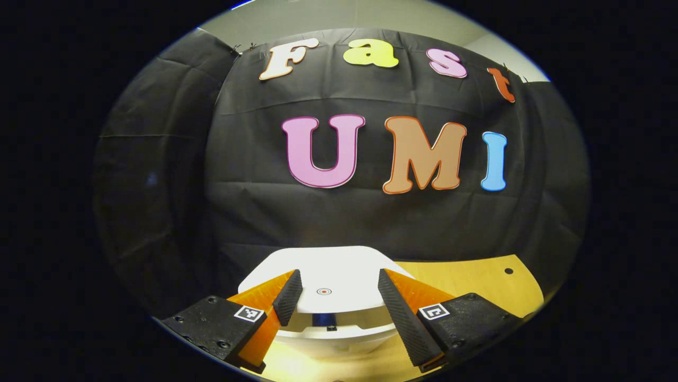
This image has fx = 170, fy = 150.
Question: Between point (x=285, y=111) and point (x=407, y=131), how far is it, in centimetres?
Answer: 44.0

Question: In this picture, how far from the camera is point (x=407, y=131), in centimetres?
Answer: 46.9

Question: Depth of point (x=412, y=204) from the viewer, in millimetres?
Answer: 570

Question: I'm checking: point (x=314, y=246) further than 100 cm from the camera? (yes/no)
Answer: no

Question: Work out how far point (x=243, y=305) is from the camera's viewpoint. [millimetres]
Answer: 71

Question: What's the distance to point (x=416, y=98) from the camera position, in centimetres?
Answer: 45.2

